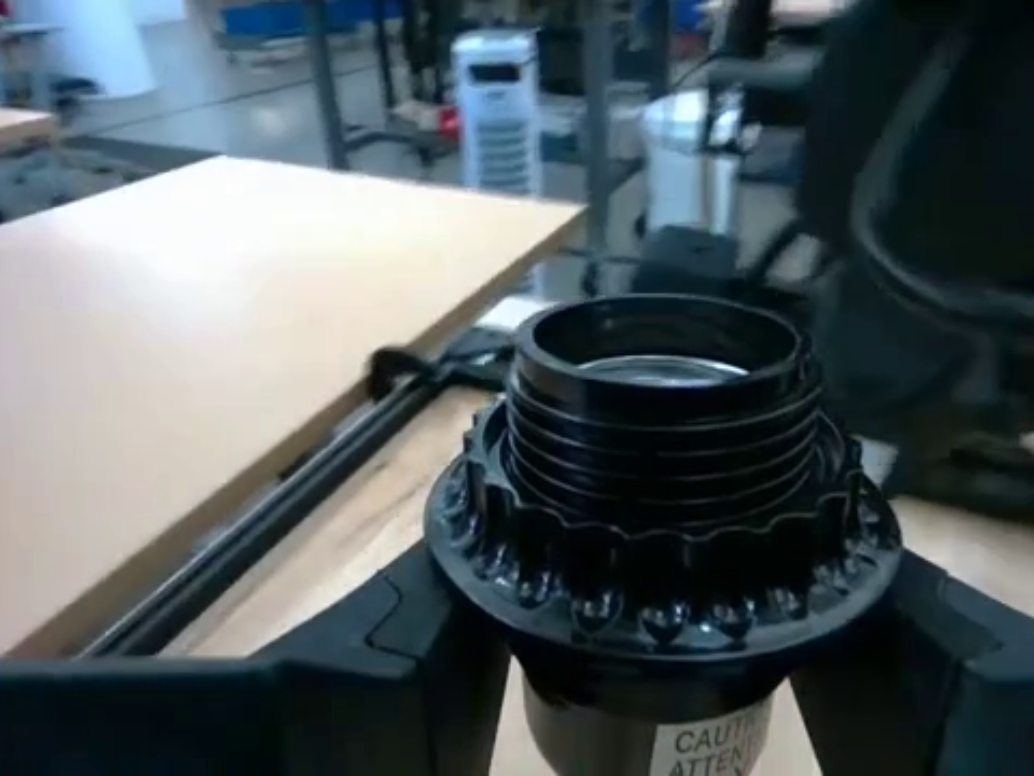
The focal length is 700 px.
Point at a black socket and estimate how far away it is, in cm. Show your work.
Pixel: (664, 531)
Endpoints: (499, 622), (818, 376)
Size in the image = sqrt((818 - 499)^2 + (622 - 376)^2) = 403 px
Actual size: about 4.3 cm
Depth = focal length * actual size / size in the image = 700 * 4.3 / 403 = 7.5 cm
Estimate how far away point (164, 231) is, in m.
0.975
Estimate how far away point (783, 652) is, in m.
0.069
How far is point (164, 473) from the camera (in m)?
0.536
